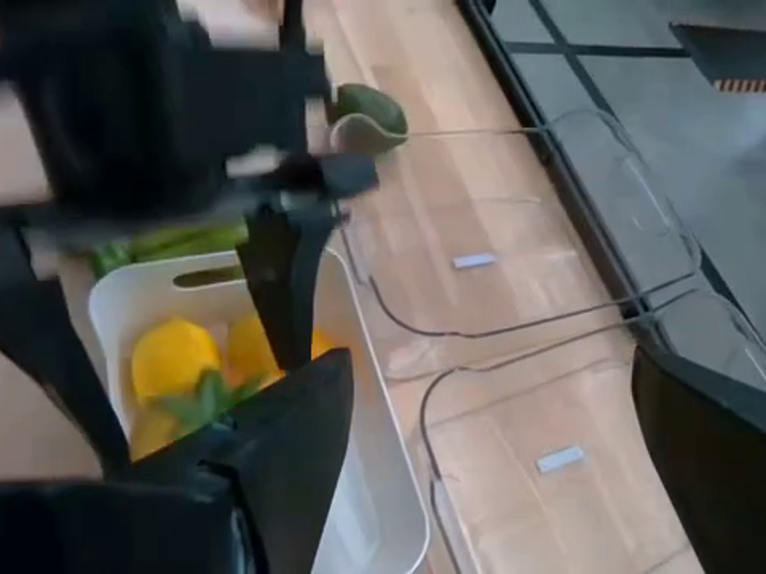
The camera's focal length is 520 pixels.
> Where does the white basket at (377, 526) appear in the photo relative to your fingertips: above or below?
Below
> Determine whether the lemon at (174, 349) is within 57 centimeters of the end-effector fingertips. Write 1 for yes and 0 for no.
1
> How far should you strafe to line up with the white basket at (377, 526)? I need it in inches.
Left: 1.9 inches
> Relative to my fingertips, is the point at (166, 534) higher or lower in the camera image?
Lower
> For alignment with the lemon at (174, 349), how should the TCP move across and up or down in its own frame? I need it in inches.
Left: 6.3 inches; down: 3.2 inches
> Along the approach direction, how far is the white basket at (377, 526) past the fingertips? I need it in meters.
0.151 meters
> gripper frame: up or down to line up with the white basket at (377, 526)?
Down
